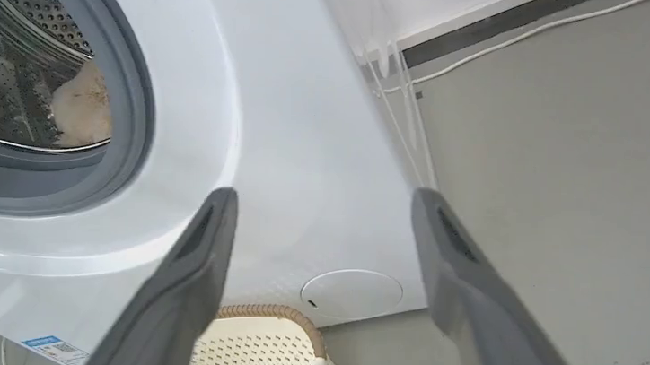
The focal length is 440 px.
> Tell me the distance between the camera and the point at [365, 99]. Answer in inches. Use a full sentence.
In camera coordinates, the point at [365, 99] has a depth of 12.1 inches.
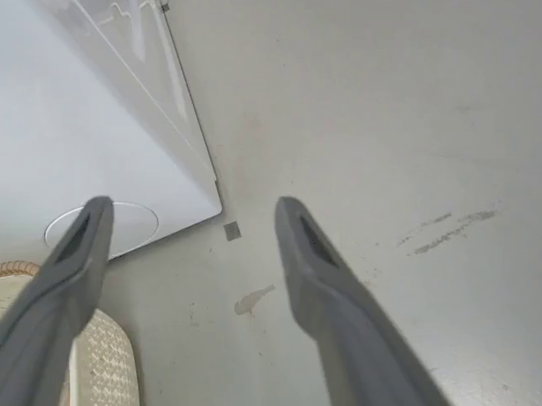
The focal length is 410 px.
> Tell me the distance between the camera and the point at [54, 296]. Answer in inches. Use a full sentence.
In camera coordinates, the point at [54, 296] has a depth of 2.8 inches.
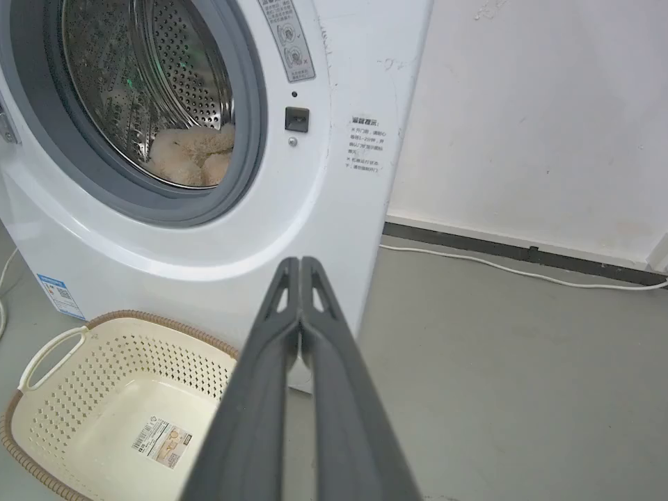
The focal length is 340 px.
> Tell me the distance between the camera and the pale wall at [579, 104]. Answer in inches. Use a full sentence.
In camera coordinates, the pale wall at [579, 104] has a depth of 28.3 inches.
